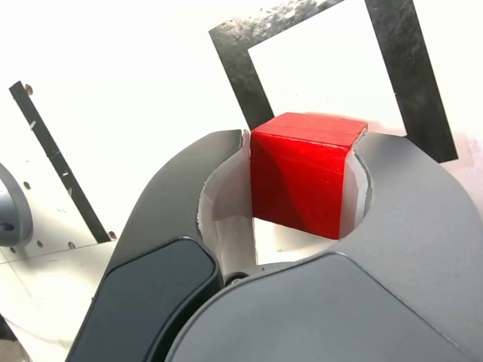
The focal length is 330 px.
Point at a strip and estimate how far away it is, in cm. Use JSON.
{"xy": [55, 160], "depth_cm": 27.6}
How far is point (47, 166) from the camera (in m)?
0.284
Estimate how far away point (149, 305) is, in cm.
6.2
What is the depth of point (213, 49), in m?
0.183
